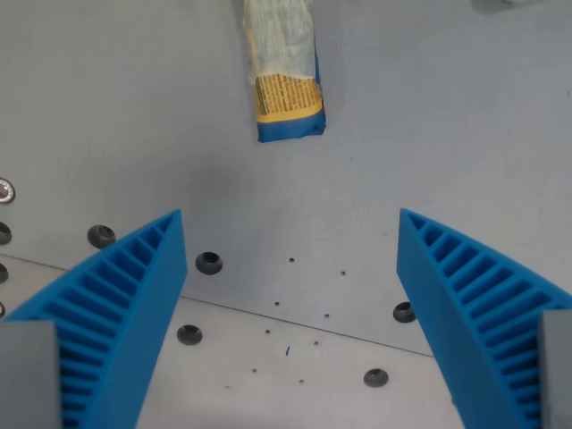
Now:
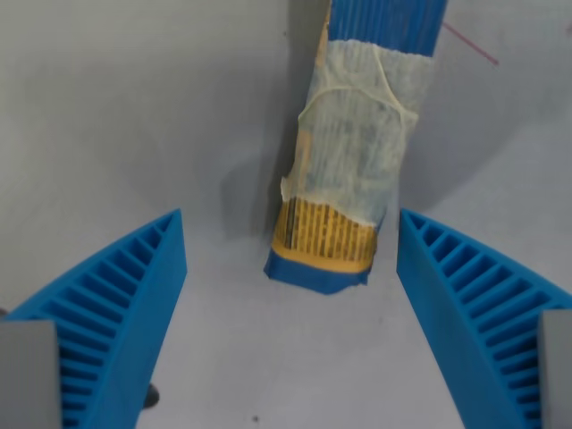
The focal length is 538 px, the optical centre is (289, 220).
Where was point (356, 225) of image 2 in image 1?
[299, 81]
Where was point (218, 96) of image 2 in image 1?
[191, 30]
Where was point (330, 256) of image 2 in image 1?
[291, 109]
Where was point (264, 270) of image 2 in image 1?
[258, 139]
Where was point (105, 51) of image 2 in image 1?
[115, 24]
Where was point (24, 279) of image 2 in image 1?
[110, 198]
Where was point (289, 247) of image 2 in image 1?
[265, 113]
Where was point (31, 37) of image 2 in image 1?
[70, 30]
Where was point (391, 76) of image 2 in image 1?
out of view
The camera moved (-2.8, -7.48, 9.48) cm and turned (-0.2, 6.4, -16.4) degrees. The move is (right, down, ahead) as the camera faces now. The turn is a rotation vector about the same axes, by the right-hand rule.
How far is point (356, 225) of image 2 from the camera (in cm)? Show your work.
In image 1: (299, 81)
Lens distortion: small
With the camera's turn undone = (299, 81) rotated by (0.2, -6.4, 16.4) degrees = (279, 79)
Disparity in y = 79 - 225 = -146 px
Pixels from centre = 79 - 220 = -141 px
Depth = (focal length * move down - pixels from centre * move ahead) / disparity = (538 * (-7.48) - (-141) * 9.48) / (-146) = (-4024.24 - (-1336.68)) / (-146) = -2687.56 / (-146) = 18.4 cm
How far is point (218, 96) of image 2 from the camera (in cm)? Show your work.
In image 1: (191, 30)
Lens distortion: small
With the camera's turn undone = (191, 30) rotated by (0.2, -6.4, 16.4) degrees = (188, -5)
Disparity in y = -5 - 96 = -101 px
Pixels from centre = -5 - 220 = -225 px
Depth = (focal length * move down - pixels from centre * move ahead) / disparity = (538 * (-7.48) - (-225) * 9.48) / (-101) = (-4024.24 - (-2133)) / (-101) = -1891.24 / (-101) = 18.7 cm
